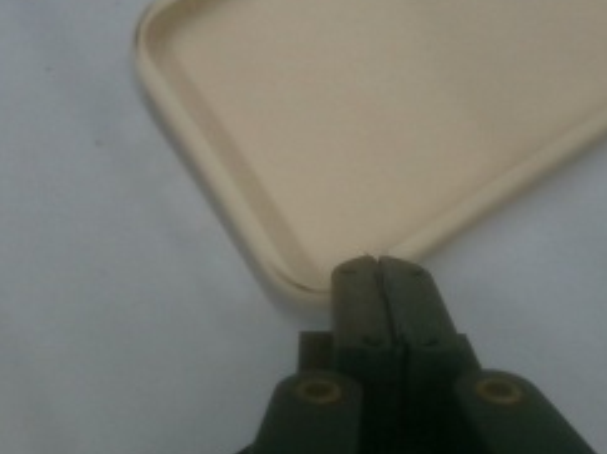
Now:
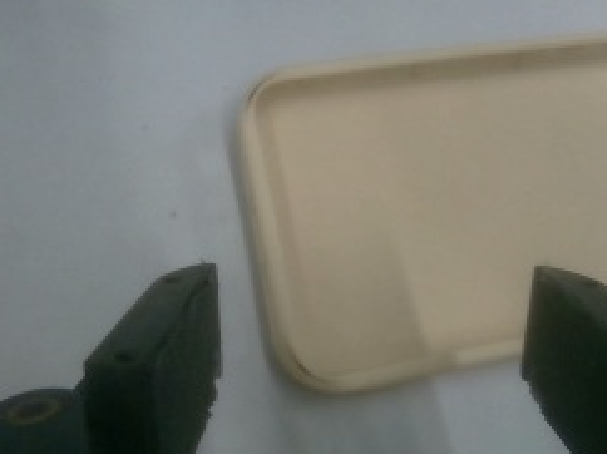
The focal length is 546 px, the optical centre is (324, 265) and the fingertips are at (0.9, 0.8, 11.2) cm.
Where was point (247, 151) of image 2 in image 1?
[158, 98]
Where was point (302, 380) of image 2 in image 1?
[307, 298]
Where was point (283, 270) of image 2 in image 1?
[245, 203]
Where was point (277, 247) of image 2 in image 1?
[228, 182]
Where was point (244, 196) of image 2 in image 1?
[178, 146]
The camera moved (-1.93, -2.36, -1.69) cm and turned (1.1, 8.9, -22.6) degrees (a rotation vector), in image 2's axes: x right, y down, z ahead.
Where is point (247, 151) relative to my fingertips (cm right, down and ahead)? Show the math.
Same point in image 1: (158, 98)
Lens distortion: small
With the camera's turn undone = (158, 98) rotated by (-1.1, -8.9, 22.6) degrees = (145, 31)
Disparity in y = 31 − 151 = -120 px
Pixels from centre = 31 − 265 = -234 px
Depth = (focal length × move down − pixels from centre × move ahead) / disparity = (546 × (-2.36) − (-234) × (-1.69)) / (-120) = (-1288.56 − 395.46) / (-120) = -1684.02 / (-120) = 14.0 cm
Right of the camera = (x − centre x) × depth / focal length = (247 − 324) × 14.0 / 546 = -2.0 cm
Down from the camera = (y − centre y) × depth / focal length = (151 − 265) × 14.0 / 546 = -2.9 cm
From the fingertips = (right, down, depth) − fingertips = (-2.0, -2.9, 14.0) − (0.9, 0.8, 11.2) = (-2.9, -3.7, 2.8) cm
Is that point where the fingertips would close? no
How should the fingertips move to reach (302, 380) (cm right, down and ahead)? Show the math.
Same point in image 1: (307, 298)
Lens distortion: small
With the camera's turn undone = (307, 298) rotated by (-1.1, -8.9, 22.6) degrees = (209, 283)
Disparity in y = 283 − 380 = -97 px
Pixels from centre = 283 − 265 = 18 px
Depth = (focal length × move down − pixels from centre × move ahead) / disparity = (546 × (-2.36) − 18 × (-1.69)) / (-97) = (-1288.56 − (-30.42)) / (-97) = -1258.14 / (-97) = 13.0 cm
Right of the camera = (x − centre x) × depth / focal length = (302 − 324) × 13.0 / 546 = -0.5 cm
Down from the camera = (y − centre y) × depth / focal length = (380 − 265) × 13.0 / 546 = 2.7 cm
From the fingertips = (right, down, depth) − fingertips = (-0.5, 2.7, 13.0) − (0.9, 0.8, 11.2) = (-1.4, 1.9, 1.8) cm
Is that point where the fingertips would close? no
